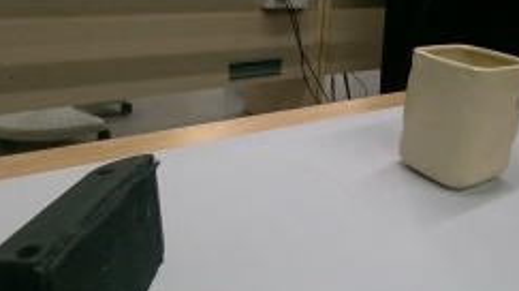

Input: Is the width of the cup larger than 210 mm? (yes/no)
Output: No
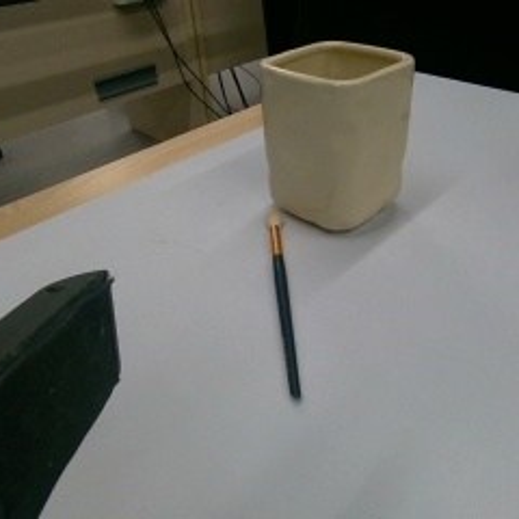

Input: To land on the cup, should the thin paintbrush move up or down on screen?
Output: Up
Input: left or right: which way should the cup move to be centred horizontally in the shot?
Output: Left
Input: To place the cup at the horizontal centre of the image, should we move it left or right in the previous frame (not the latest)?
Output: Left
